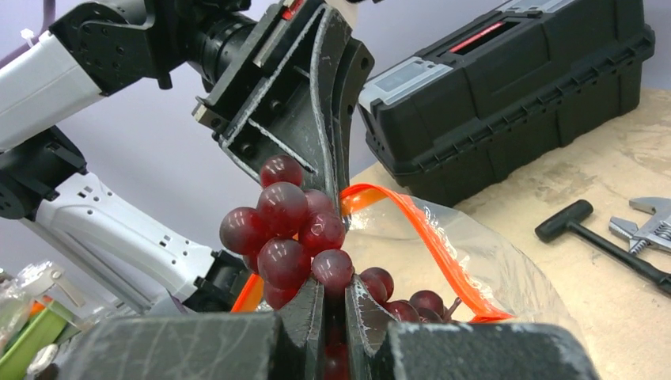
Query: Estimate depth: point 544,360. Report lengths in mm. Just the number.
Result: 31
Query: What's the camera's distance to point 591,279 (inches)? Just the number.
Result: 14.8
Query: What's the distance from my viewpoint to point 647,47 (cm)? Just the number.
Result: 47.0
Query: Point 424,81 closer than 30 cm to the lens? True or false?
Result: false
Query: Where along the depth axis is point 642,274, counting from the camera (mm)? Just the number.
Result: 349
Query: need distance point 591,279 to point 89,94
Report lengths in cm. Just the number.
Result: 52.9
